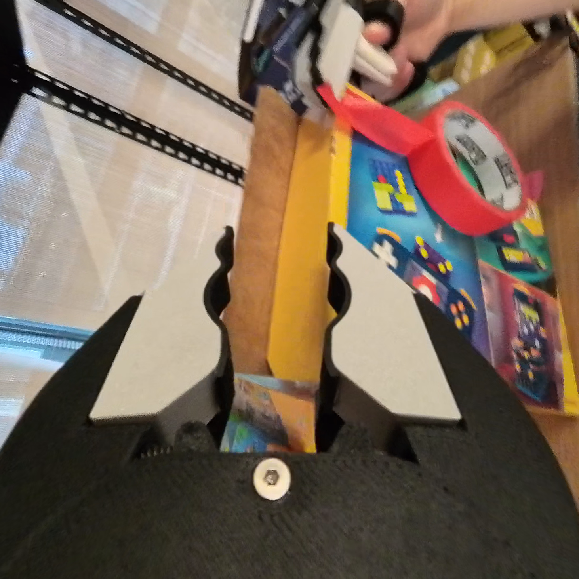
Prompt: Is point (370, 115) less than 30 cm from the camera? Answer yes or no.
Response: yes

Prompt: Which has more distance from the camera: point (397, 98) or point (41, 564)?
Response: point (397, 98)

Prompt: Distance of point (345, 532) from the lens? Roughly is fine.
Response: around 5 cm

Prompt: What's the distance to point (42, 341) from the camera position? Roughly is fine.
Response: around 55 cm

